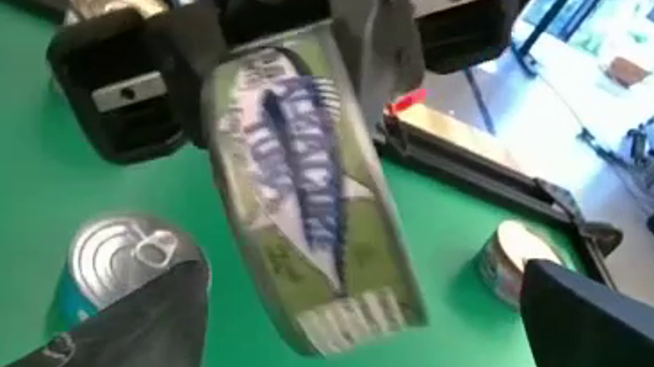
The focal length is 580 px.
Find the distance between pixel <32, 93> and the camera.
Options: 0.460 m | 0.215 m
0.460 m
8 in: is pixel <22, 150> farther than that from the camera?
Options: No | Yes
Yes
